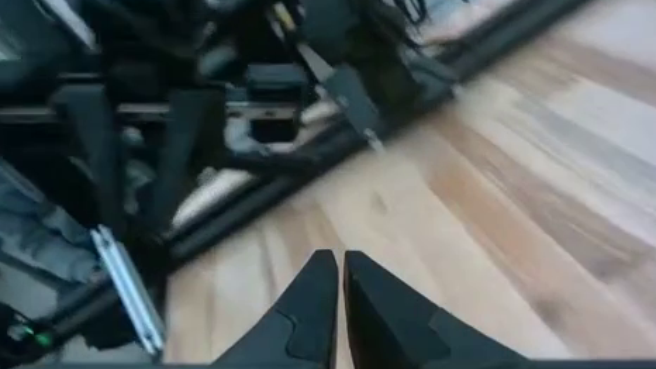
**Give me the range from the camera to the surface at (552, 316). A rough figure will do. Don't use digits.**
two hundred ninety-nine millimetres

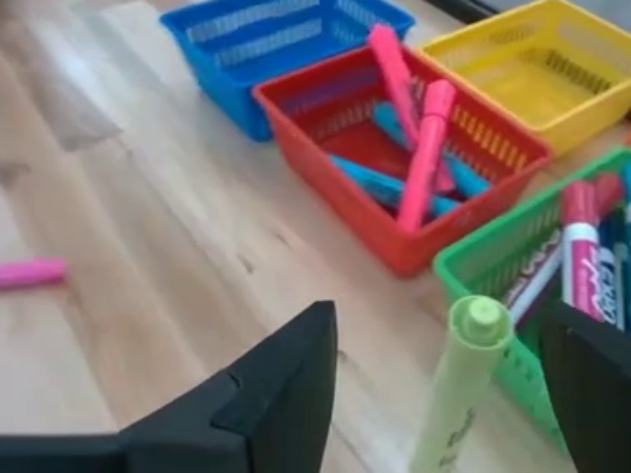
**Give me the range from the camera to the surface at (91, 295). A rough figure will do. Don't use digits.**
three hundred nine millimetres

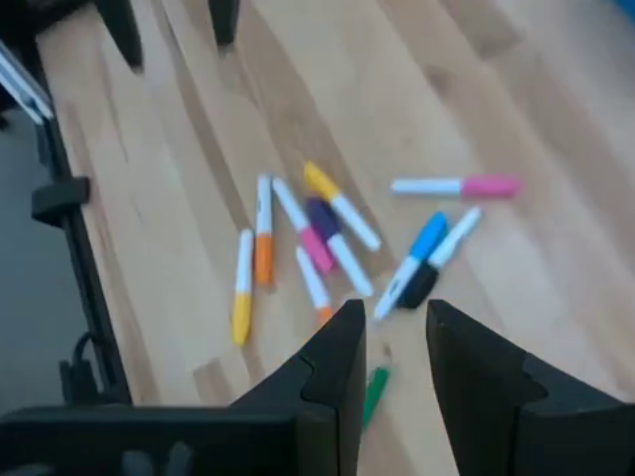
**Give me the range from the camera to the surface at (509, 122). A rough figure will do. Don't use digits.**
three hundred seven millimetres

